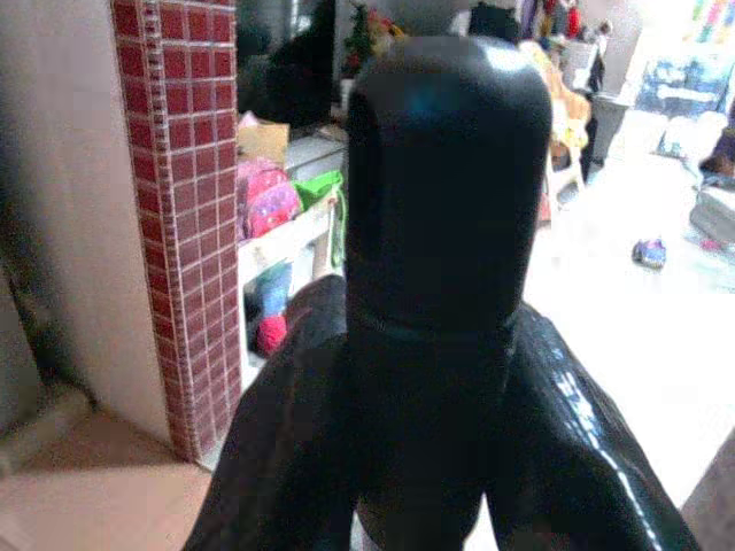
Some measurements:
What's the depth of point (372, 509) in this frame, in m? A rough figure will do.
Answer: 0.07
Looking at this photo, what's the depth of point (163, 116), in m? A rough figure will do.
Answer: 0.67
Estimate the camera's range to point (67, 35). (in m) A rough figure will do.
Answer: 0.70
